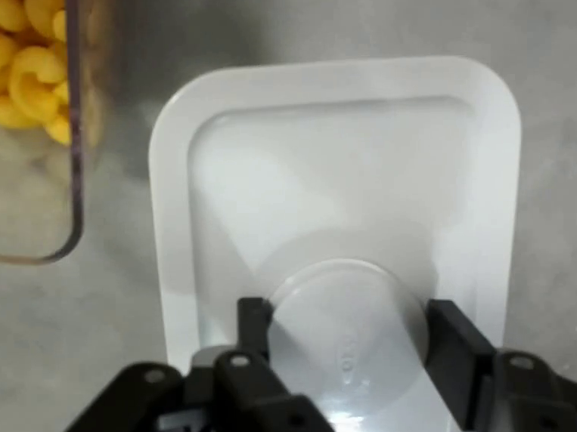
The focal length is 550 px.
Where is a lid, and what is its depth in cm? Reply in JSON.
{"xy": [334, 164], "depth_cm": 16.6}
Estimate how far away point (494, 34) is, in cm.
31.7
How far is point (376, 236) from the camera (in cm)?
17.4
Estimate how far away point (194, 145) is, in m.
0.161
